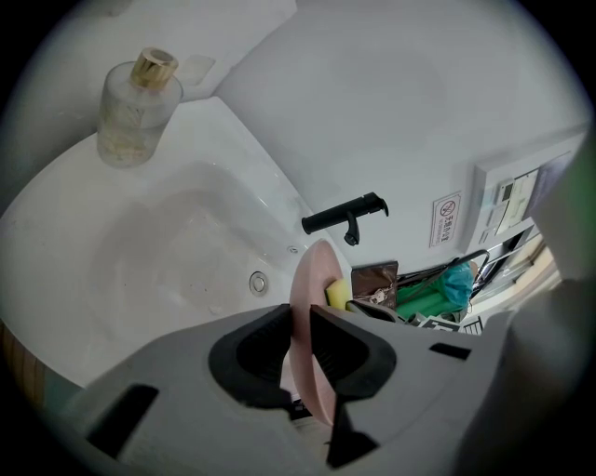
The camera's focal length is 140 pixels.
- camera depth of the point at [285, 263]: 36.5 centimeters.
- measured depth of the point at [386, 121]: 22.1 centimeters.
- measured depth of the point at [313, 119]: 24.2 centimeters.
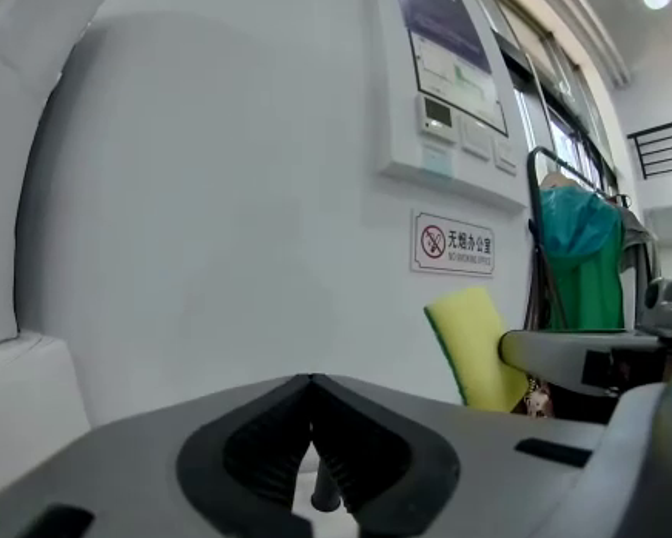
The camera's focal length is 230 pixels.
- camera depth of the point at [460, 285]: 47.9 centimeters.
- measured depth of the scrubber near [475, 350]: 14.4 centimeters.
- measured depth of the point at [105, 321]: 24.1 centimeters.
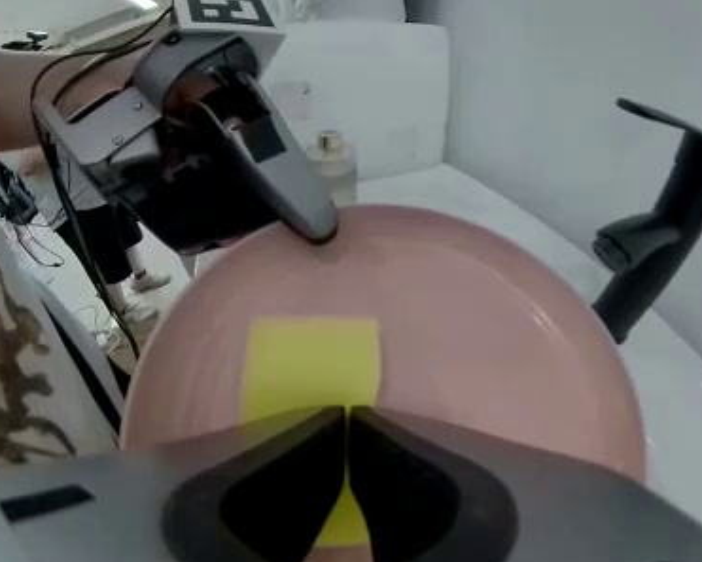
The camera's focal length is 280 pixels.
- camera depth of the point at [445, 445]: 7.4 centimeters.
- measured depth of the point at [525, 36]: 26.0 centimeters.
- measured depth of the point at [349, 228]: 17.9 centimeters.
